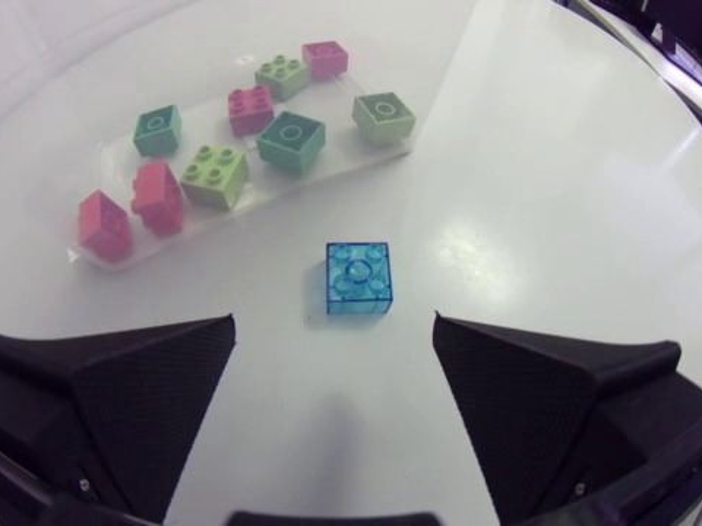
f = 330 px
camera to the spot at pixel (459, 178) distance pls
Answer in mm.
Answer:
211 mm.
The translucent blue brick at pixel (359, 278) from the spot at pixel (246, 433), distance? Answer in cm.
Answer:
9.4 cm.
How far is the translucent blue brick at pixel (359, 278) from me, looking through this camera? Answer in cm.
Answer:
15.8 cm.
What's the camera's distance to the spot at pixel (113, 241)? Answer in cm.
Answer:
14.4 cm.
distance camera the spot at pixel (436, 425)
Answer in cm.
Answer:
14.6 cm.
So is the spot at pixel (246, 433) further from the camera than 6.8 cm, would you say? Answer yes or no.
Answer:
Yes.
